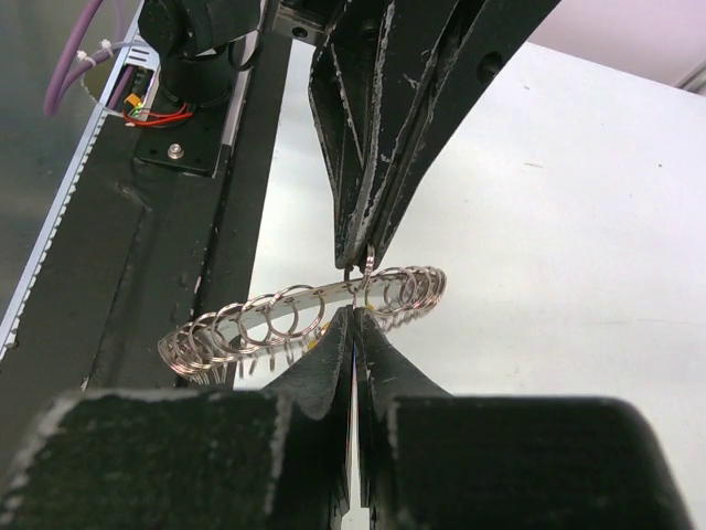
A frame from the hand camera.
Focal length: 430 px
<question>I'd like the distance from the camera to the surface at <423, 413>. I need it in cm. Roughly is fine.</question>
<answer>Its depth is about 3 cm.</answer>
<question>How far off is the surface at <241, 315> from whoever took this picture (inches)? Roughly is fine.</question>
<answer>Roughly 7 in from the viewpoint.</answer>
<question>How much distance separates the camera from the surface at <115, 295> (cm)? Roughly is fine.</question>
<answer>The camera is 34 cm from the surface at <115, 295>.</answer>
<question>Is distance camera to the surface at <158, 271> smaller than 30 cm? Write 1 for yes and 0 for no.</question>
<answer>0</answer>
